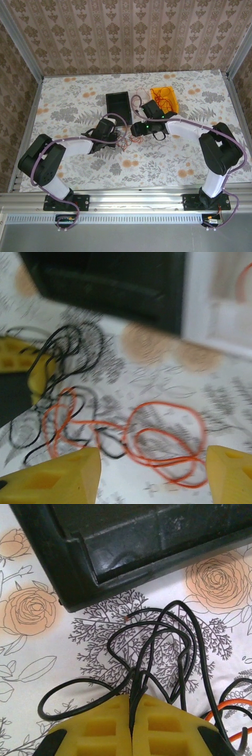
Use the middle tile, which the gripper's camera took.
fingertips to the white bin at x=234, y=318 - 0.075 m
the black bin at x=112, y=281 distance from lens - 0.123 m
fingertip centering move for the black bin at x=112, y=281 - left 0.023 m; up 0.071 m
